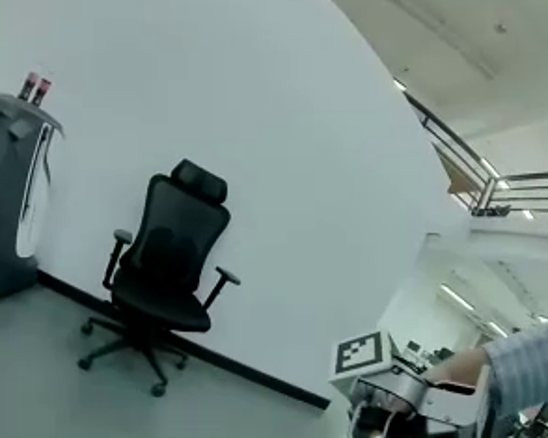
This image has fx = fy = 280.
Quick one: depth of the office chair at (x=174, y=260)?
Options: 9.2 feet | 5.3 feet
5.3 feet
nearer the camera? point (x=453, y=187) or point (x=205, y=135)
Options: point (x=205, y=135) | point (x=453, y=187)
point (x=205, y=135)
Check if point (x=21, y=211) is closer to camera than point (x=88, y=392).
Options: Yes | No
No
Camera-to-point (x=282, y=196) range?
Options: 6.4 feet | 13.7 feet | 29.4 feet
6.4 feet
